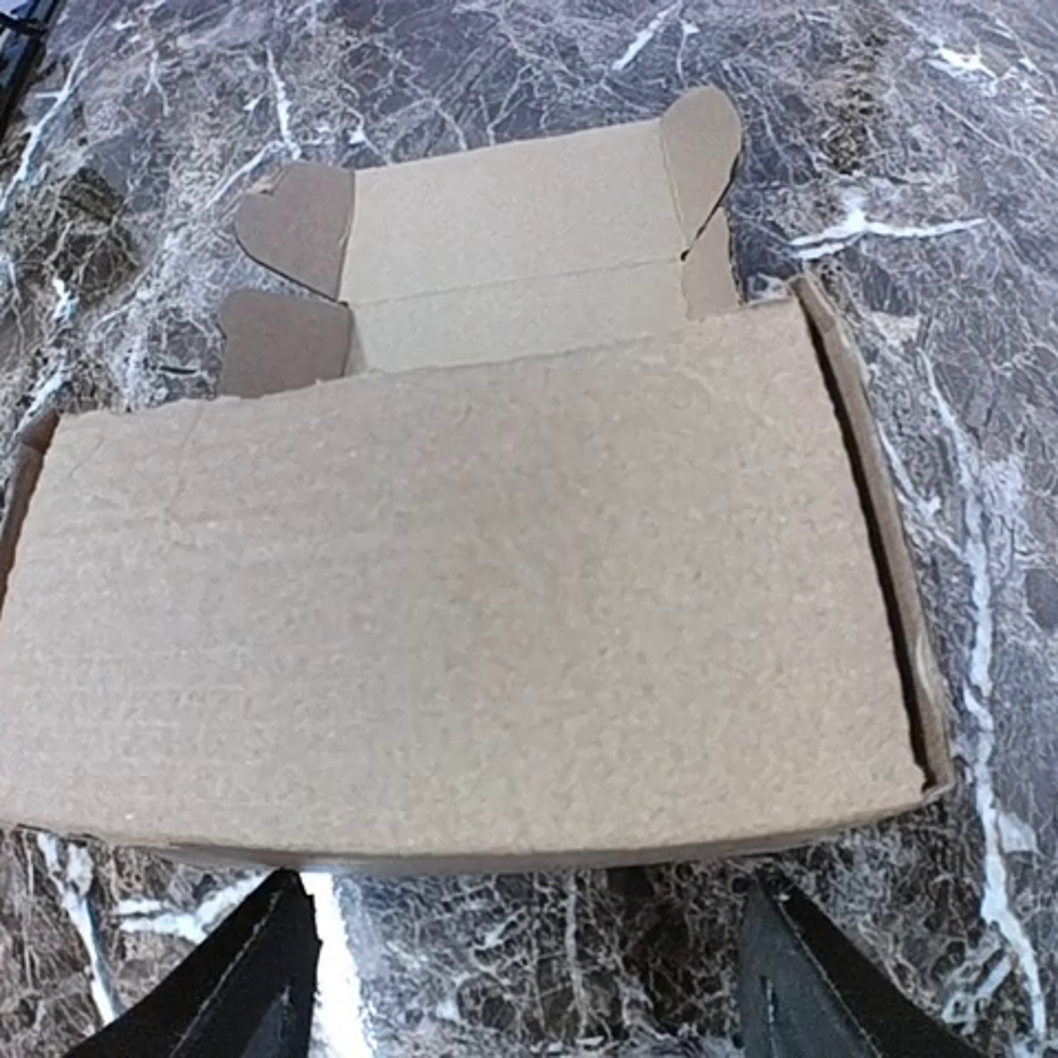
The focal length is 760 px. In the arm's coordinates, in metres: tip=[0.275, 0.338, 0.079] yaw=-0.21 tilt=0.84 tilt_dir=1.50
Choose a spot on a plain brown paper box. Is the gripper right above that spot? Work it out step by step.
Plain brown paper box: pixel (552, 594)
Where the gripper would land: (577, 876)
Error right in the picture ≈ 0.007 m (measured in the arm's xy plane; from this camera angle, the point appears left of the landing spot)
Error up in the picture ≈ 0.035 m
Picture right, in the arm's axes = (cos(yaw), sin(yaw)) = (cos(-0.21), sin(-0.21)) = (0.978, -0.208)
Picture up, in the arm's axes = (-sin(yaw), cos(yaw)) = (0.208, 0.978)
Move = error right · picture right + error up · picture up = 0.007 · (0.978, -0.208) + 0.035 · (0.208, 0.978) = (0.014, 0.033) m
Goal = tip + move = (0.275, 0.338) + (0.014, 0.033) = (0.289, 0.371) m
Length of the move = √(0.014² + 0.033²) = 0.036 m
Lined up (within 0.02 m)? 0.036 ≥ 0.02, so no
